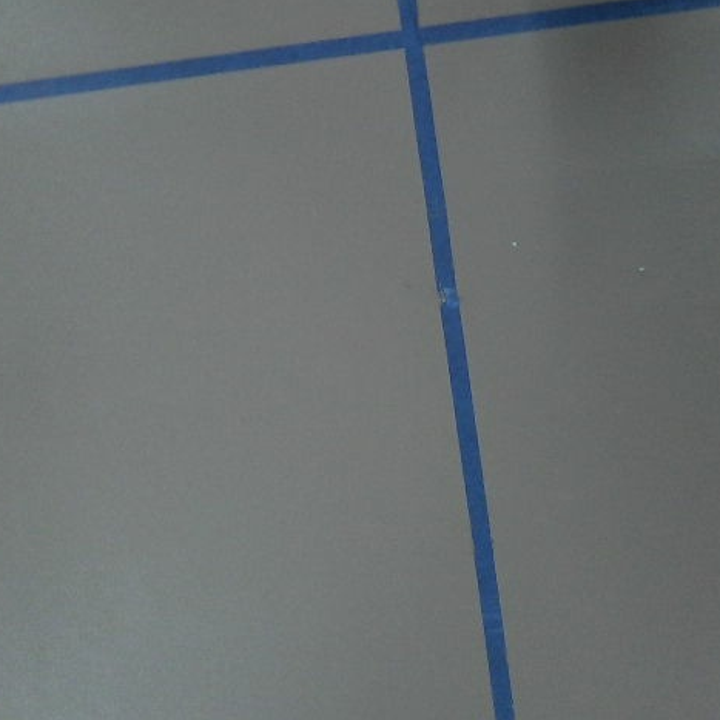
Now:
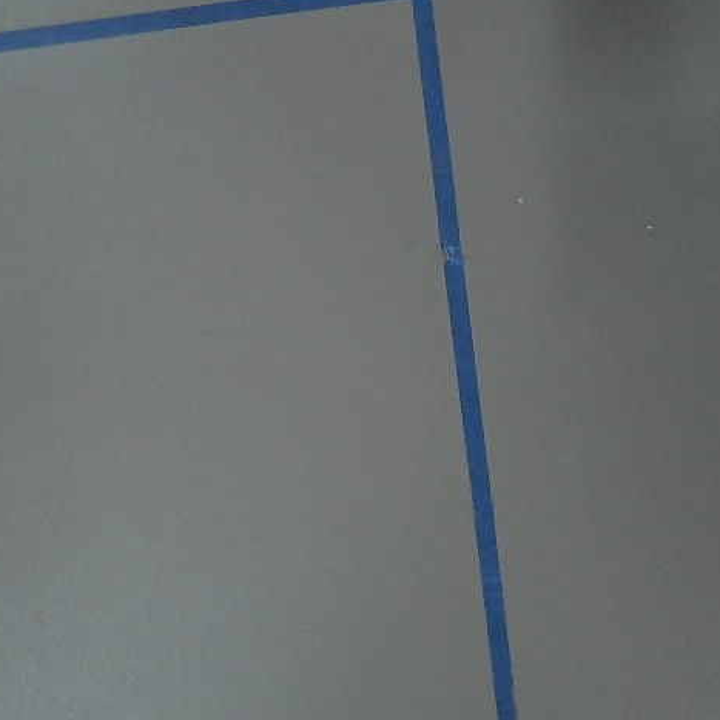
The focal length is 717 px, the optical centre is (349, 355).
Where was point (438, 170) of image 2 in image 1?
[433, 215]
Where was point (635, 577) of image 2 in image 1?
[633, 611]
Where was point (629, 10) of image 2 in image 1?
[616, 58]
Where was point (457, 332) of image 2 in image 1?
[454, 372]
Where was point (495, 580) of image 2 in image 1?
[496, 616]
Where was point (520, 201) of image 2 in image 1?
[513, 244]
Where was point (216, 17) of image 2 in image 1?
[215, 68]
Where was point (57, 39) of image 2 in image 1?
[58, 90]
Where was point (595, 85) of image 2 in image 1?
[584, 131]
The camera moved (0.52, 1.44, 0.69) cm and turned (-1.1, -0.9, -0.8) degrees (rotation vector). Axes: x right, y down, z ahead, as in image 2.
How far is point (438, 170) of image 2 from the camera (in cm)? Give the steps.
Match in image 1: (433, 215)
Lens distortion: small
Corrected for the turn = (433, 215) rotated by (1.1, 0.9, 0.8) degrees = (447, 202)
Shift in y = 202 - 170 = 32 px
Pixels from centre = 202 - 355 = -153 px
Depth = (focal length * move down - pixels from centre * move ahead) / shift = (717 * 1.44 - (-153) * 0.69) / 32 = (1032.48 - (-105.57)) / 32 = 1138.05 / 32 = 35.6 cm
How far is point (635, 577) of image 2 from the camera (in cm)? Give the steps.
Match in image 1: (633, 611)
Lens distortion: small
Corrected for the turn = (633, 611) rotated by (1.1, 0.9, 0.8) degrees = (641, 601)
Shift in y = 601 - 577 = 24 px
Pixels from centre = 601 - 355 = 246 px
Depth = (focal length * move down - pixels from centre * move ahead) / shift = (717 * 1.44 - 246 * 0.69) / 24 = (1032.48 - 169.74) / 24 = 862.74 / 24 = 35.9 cm
